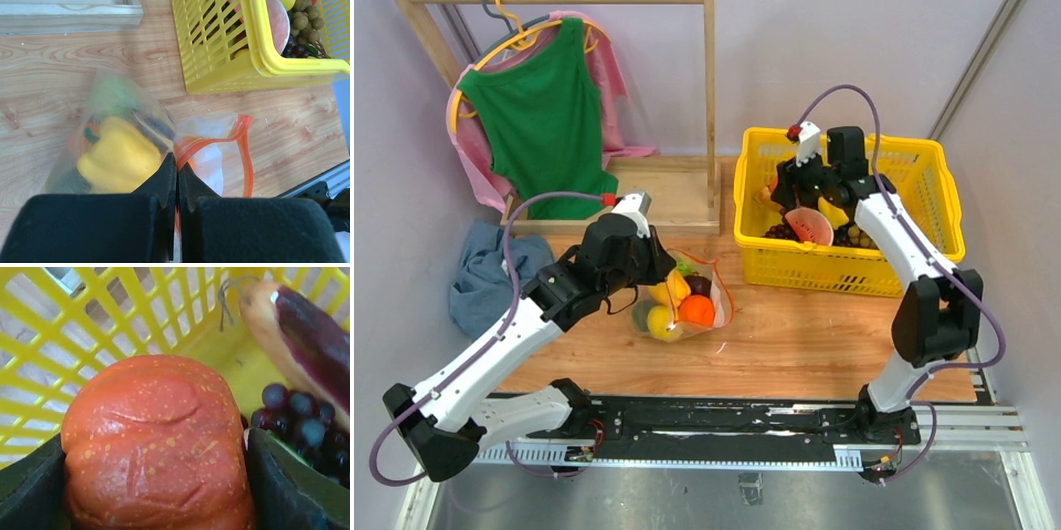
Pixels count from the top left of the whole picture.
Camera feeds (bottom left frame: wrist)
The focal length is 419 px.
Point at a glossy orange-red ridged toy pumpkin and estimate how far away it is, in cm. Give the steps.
Pixel: (160, 489)
Opposite edges: (67, 503), (247, 478)
Apparent size = √((247 − 67)² + (503 − 478)²) = 182 px
Physical size ≈ 4.7 cm
Depth = focal length × physical size ÷ apparent size = 419 × 4.7 ÷ 182 = 10.8 cm
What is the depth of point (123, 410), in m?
0.110
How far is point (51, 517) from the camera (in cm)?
10.0
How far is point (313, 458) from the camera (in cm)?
28.3
